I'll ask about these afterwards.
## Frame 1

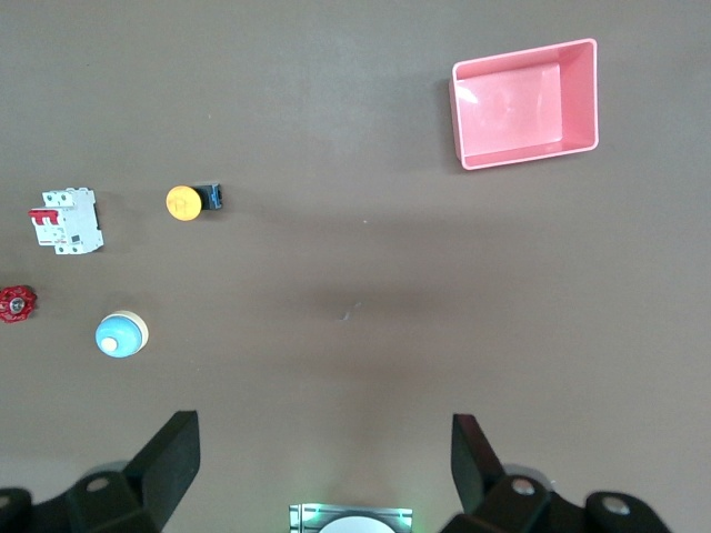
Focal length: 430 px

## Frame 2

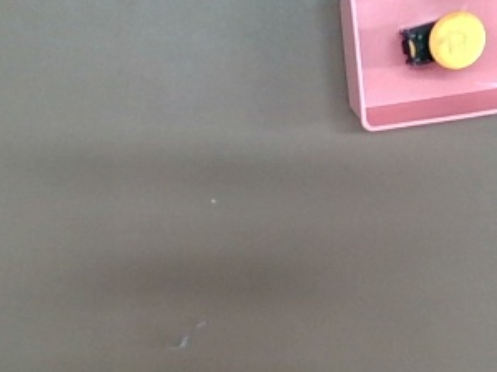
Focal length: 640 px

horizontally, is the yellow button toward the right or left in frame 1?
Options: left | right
left
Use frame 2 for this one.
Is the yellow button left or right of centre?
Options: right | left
right
